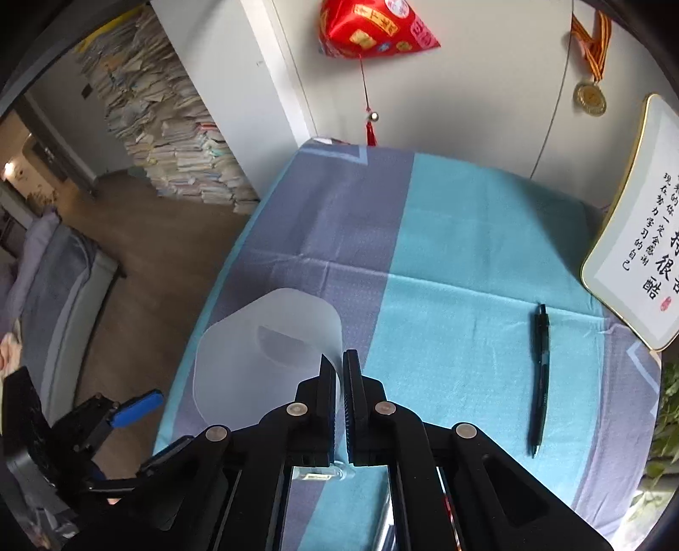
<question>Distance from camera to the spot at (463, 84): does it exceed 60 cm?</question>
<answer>no</answer>
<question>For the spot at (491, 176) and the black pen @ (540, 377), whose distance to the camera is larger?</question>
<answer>My answer is the spot at (491, 176).</answer>
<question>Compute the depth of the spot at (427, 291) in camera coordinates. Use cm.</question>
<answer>Looks like 22.4 cm.</answer>
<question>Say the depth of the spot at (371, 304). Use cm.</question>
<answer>22.9 cm, roughly.</answer>
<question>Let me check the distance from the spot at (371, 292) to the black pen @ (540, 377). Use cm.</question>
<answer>It's about 17.8 cm.</answer>
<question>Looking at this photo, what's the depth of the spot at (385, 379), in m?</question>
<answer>About 0.201 m from the camera.</answer>
